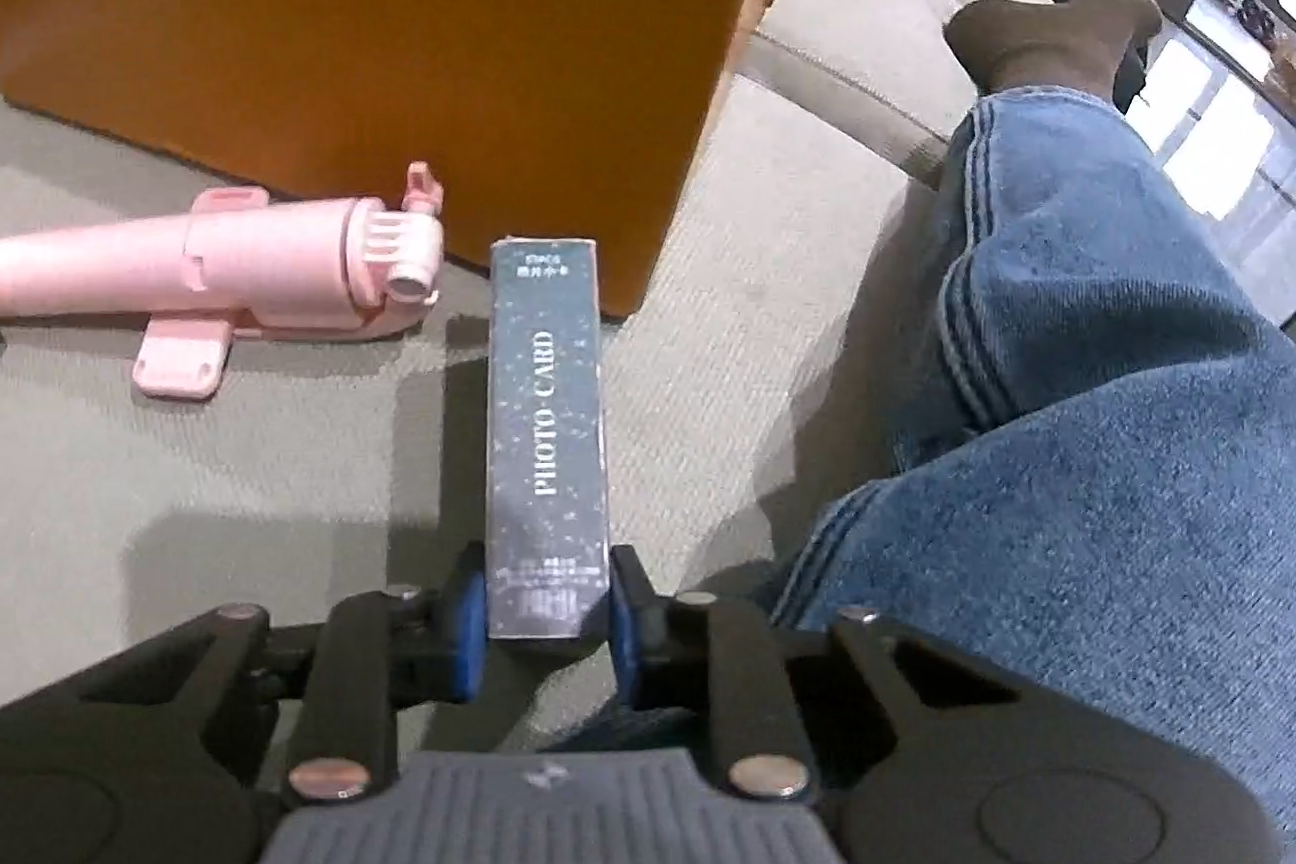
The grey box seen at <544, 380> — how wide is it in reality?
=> 2.1 centimeters
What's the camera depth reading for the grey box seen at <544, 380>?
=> 14.2 centimeters
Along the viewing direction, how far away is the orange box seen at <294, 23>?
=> 17.4 centimeters
